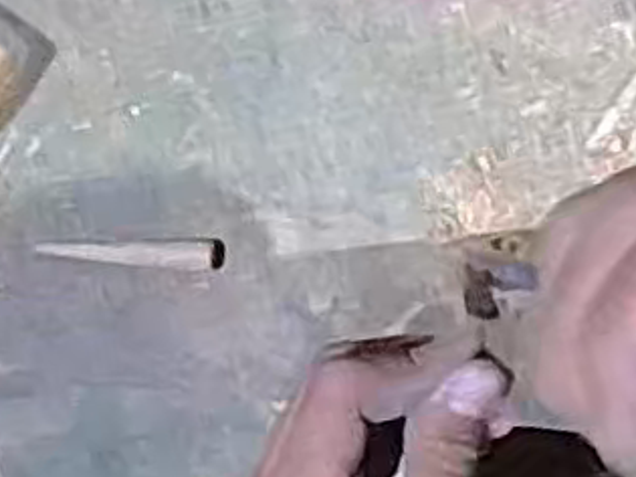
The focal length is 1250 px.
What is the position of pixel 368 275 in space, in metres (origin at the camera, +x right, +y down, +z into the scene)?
(0.016, 0.012, 0.419)

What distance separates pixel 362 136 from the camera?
0.42 m

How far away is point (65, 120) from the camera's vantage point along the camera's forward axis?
418 mm

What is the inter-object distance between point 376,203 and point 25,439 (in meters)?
0.19

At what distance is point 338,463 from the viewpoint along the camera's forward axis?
321mm

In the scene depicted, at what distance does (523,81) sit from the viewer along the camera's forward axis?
421 mm

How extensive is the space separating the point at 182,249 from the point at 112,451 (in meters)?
0.13

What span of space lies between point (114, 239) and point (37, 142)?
0.04 m

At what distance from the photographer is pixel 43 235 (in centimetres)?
41.9

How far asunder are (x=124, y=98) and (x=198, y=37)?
0.106ft

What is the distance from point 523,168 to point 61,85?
0.510 feet

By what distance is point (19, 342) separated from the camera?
423 mm

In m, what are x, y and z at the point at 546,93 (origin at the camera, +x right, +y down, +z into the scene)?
(0.073, -0.047, 0.421)

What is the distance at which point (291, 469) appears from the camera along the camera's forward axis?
12.56 inches

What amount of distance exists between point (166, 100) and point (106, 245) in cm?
5.3

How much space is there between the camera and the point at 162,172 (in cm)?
42.0

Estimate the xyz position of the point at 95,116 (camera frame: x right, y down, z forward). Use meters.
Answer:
(-0.075, -0.042, 0.419)

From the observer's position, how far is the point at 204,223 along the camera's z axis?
1.373ft
